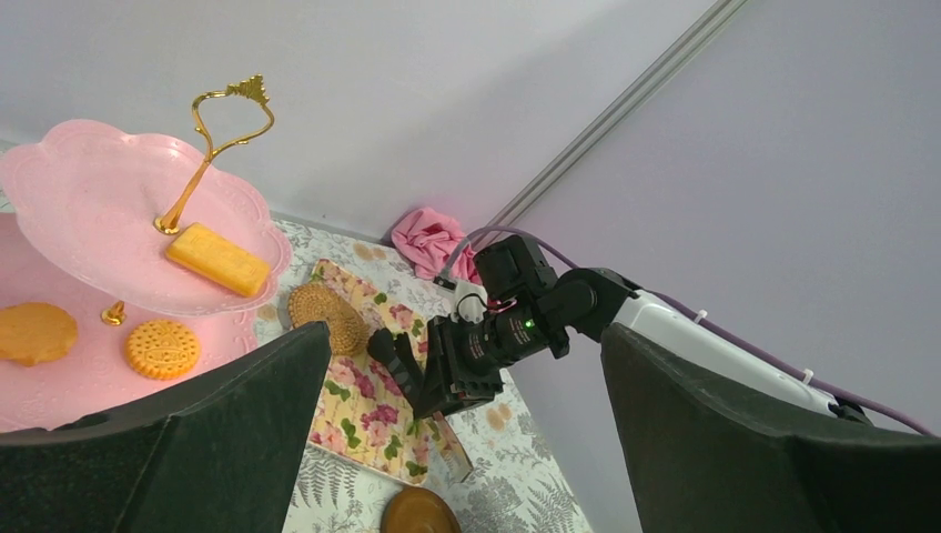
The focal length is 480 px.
[request] From the camera's view, is it false that the orange biscuit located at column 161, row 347 is to the left of the gripper? Answer in JSON.
[reply] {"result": "no"}
[request] Within the frame, could more equal-width items be lined up side by side to the right of the orange biscuit than to its left? Answer in JSON.
[reply] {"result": "yes"}
